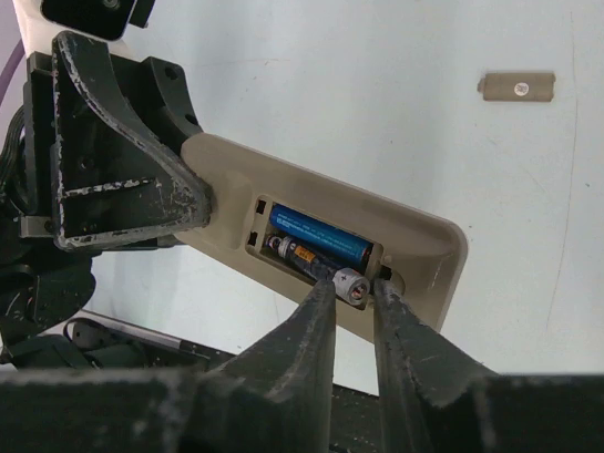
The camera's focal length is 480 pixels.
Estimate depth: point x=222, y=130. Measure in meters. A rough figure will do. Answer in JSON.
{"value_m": 0.53}
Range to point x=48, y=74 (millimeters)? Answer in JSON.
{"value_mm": 241}
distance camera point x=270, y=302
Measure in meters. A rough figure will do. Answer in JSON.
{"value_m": 0.49}
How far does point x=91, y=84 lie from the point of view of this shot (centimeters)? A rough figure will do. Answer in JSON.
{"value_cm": 23}
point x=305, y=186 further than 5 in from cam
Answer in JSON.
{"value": true}
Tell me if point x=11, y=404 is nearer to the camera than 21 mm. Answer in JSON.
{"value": false}
